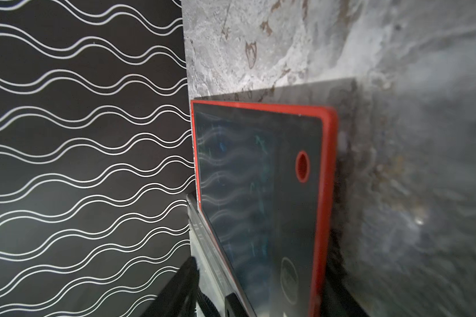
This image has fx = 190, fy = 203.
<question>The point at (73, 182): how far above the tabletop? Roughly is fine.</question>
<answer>15cm</answer>
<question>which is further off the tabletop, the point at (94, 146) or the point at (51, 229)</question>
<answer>The point at (51, 229)</answer>
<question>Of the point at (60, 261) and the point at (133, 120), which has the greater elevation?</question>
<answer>The point at (60, 261)</answer>
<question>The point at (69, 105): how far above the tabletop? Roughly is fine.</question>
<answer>14cm</answer>
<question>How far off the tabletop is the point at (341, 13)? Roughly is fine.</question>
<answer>0cm</answer>
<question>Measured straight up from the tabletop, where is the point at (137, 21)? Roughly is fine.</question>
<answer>5cm</answer>
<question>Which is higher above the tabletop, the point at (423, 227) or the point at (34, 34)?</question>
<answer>The point at (34, 34)</answer>
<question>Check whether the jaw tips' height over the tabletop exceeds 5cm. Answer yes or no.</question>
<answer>No</answer>
